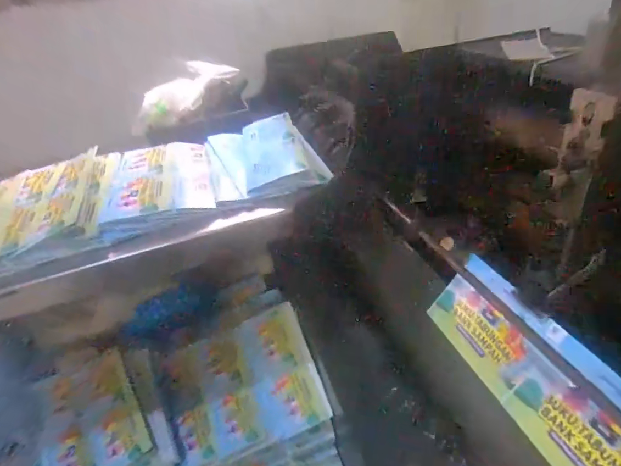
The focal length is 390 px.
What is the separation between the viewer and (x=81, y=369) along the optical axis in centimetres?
99.0

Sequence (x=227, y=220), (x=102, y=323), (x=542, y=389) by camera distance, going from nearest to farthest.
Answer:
(x=542, y=389) < (x=227, y=220) < (x=102, y=323)

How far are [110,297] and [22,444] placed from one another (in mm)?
714

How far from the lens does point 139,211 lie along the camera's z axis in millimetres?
576

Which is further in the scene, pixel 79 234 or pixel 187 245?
pixel 187 245

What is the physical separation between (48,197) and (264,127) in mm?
408

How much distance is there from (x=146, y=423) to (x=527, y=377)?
78.3 cm

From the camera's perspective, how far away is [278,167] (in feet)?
2.136

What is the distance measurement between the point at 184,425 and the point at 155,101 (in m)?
0.747

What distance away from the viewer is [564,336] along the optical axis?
1.330 feet

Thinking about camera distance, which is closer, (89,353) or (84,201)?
(84,201)

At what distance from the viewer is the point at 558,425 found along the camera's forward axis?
0.387 m

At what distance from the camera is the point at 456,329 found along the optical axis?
1.702ft

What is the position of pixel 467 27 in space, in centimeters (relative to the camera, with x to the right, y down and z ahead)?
(48.6, -63.5, 119.5)

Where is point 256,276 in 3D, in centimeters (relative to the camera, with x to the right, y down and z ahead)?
(-15.3, 12.2, 109.3)

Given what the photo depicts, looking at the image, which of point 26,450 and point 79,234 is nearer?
point 79,234

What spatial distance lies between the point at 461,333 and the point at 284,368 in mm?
577

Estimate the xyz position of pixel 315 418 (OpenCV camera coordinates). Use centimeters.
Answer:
(1.1, 42.5, 88.5)

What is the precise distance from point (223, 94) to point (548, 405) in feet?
2.878

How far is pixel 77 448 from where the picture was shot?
82.7 cm

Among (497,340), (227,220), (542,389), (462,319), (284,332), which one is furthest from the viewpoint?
(284,332)

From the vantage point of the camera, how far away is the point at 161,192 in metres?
0.628

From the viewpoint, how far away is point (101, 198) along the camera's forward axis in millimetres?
617
